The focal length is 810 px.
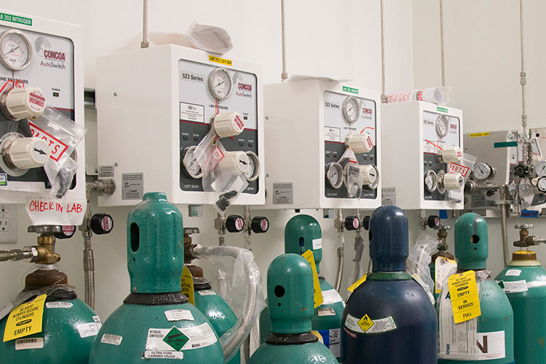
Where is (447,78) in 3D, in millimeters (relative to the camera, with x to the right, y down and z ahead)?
(607, -356, 2781)

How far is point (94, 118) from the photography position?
5.69ft

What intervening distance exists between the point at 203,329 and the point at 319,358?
0.77 feet

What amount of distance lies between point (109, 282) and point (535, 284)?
1151mm

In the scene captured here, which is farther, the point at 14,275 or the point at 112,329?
the point at 14,275

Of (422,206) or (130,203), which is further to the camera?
(422,206)

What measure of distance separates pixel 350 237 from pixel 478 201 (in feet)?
1.59

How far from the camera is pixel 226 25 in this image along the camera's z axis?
210cm

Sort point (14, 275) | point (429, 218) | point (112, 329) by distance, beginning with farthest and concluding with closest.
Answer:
point (429, 218), point (14, 275), point (112, 329)

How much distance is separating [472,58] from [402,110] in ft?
1.83

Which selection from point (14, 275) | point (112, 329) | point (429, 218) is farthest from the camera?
point (429, 218)

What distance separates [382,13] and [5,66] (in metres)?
1.57

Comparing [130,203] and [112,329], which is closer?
[112,329]

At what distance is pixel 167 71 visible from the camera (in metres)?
1.55

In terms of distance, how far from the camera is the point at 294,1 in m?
2.34

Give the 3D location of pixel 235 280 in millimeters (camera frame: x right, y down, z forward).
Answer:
(-76, 207, 1695)

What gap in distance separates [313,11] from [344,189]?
25.4 inches

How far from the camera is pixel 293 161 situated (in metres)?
1.99

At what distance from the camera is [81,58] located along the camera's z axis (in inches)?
62.5

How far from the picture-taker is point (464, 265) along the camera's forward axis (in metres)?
2.02

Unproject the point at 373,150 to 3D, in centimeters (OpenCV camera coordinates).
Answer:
(27, -8, 214)

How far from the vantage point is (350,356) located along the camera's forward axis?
1.62 metres

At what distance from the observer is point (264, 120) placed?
1990 mm
